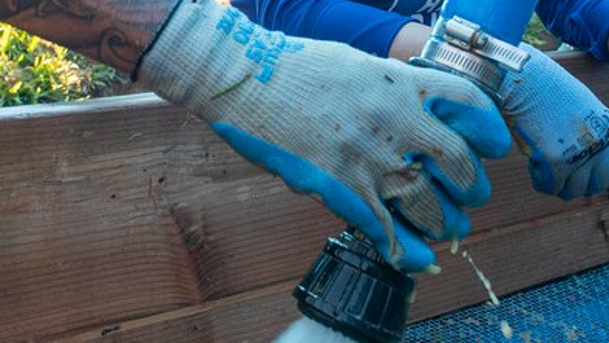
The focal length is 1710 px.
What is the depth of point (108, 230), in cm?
113.1
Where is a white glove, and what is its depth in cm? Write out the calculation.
Location: (333, 122)
Edge pixels: (156, 36), (487, 193)
Size in pixels = sqrt((487 - 156)**2 + (193 - 36)**2) = 366 px
True size ~ 21.9 cm
Depth = focal length * true size / size in pixels = 1710 * 21.9 / 366 = 102.3 cm
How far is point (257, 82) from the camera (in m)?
1.017
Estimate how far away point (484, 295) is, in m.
1.371
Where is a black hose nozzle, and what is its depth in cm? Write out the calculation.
Location: (356, 292)
Edge pixels: (316, 261), (404, 328)
Size in pixels = sqrt((404 - 316)**2 + (328 - 261)**2) = 111 px
True size ~ 6.6 cm
Depth = focal length * true size / size in pixels = 1710 * 6.6 / 111 = 101.7 cm
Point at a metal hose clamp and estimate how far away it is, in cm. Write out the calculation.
Location: (472, 54)
Edge pixels: (428, 39), (520, 70)
Size in pixels = sqrt((520 - 428)**2 + (70 - 39)**2) = 97 px
True size ~ 6.0 cm
Depth = focal length * true size / size in pixels = 1710 * 6.0 / 97 = 105.8 cm
